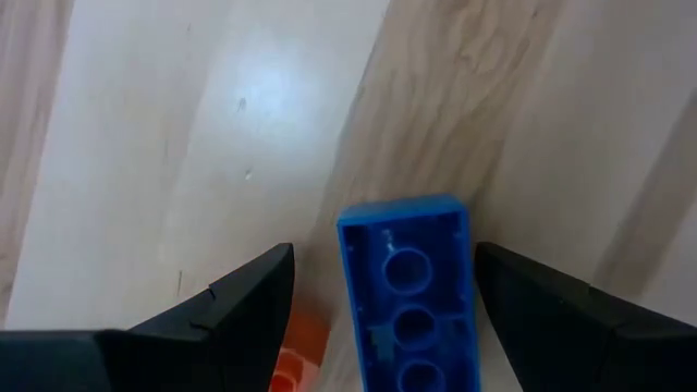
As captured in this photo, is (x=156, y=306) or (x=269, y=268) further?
(x=156, y=306)

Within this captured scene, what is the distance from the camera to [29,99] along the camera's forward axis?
110mm

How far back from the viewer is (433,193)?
11.0 cm

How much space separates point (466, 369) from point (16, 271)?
0.151 meters

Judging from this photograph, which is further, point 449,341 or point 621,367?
point 449,341

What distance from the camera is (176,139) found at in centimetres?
11.0

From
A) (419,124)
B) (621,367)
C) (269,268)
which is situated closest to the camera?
(621,367)

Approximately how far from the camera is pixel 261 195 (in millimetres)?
112

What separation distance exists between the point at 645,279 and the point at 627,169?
37 mm

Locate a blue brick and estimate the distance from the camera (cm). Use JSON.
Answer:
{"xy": [408, 316], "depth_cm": 9.5}

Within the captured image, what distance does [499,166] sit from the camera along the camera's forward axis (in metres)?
0.108

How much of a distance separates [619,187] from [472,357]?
0.069 metres

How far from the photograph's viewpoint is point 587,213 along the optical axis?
10.9 centimetres

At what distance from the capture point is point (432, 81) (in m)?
0.104

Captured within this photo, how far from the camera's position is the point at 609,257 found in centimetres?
11.1

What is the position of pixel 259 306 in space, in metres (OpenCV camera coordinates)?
(-0.020, 0.024, 0.077)

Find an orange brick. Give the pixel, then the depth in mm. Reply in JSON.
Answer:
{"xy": [296, 365], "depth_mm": 105}

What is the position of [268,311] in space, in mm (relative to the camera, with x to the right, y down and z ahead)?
(-20, 27, 83)

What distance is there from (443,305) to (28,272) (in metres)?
0.139
